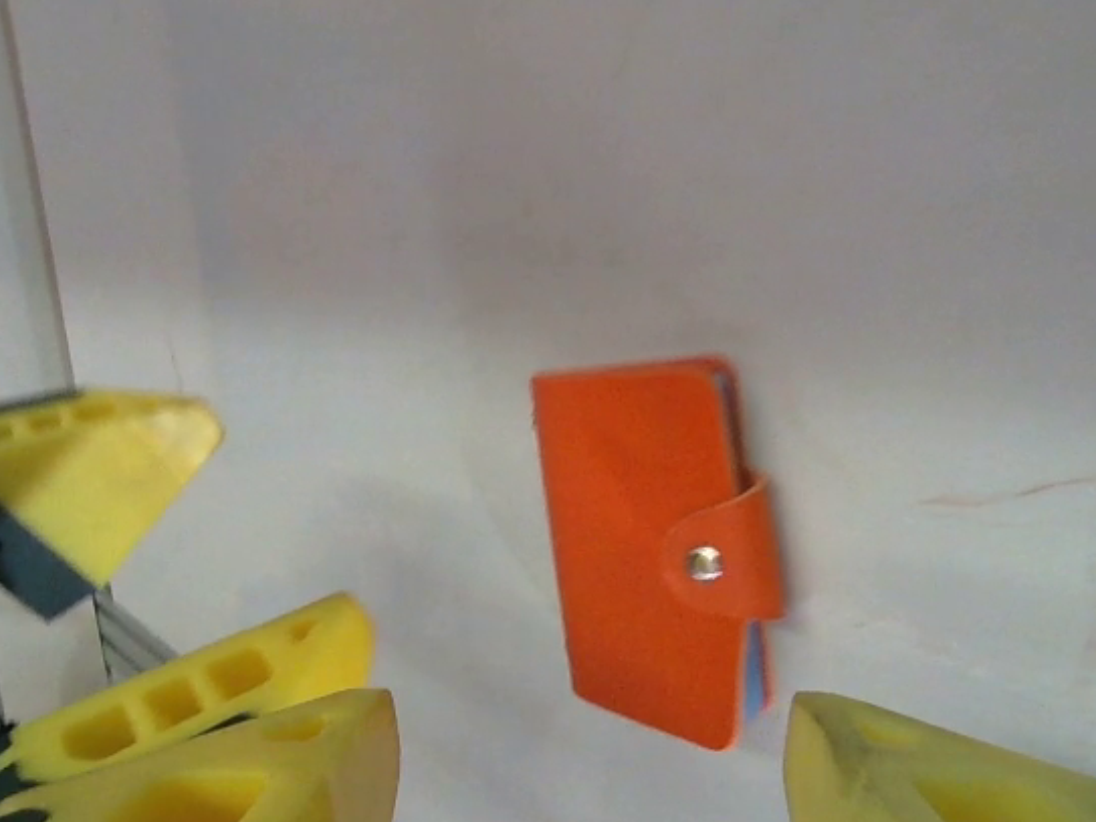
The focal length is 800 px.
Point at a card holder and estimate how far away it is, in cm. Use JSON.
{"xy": [656, 546], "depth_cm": 22.0}
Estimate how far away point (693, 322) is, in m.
0.22
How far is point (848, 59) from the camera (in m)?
0.18
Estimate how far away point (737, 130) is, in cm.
19.7
